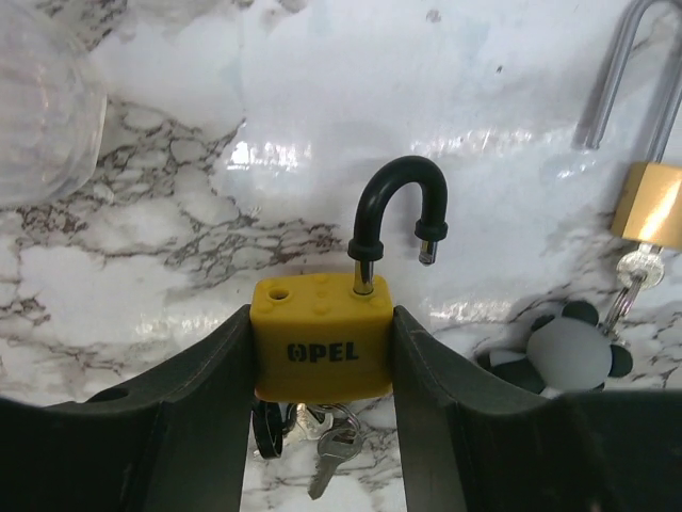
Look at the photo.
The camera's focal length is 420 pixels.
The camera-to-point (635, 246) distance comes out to 14.9 centimeters.
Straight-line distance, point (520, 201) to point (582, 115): 3.4 centimeters.
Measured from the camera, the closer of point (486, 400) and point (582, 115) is point (486, 400).
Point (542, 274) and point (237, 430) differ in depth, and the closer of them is point (237, 430).
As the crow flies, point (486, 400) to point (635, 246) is 11.9 centimeters.
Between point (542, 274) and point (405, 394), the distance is 8.2 centimeters.
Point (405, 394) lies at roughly 10.5 centimeters from the camera.
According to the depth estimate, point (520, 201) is 14.9 centimeters from the camera.
